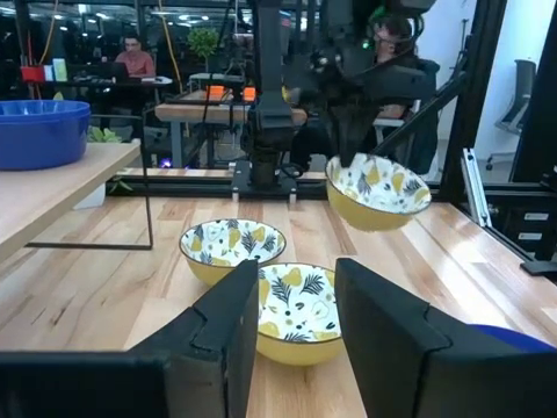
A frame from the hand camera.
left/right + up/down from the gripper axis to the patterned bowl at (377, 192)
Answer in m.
right 0.12; down 0.07

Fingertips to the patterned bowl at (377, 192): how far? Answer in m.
0.36

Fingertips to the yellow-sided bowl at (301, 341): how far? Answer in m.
0.19

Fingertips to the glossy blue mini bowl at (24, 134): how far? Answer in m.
0.33

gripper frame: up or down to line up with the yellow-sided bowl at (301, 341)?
down

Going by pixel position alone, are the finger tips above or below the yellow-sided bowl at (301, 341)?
above

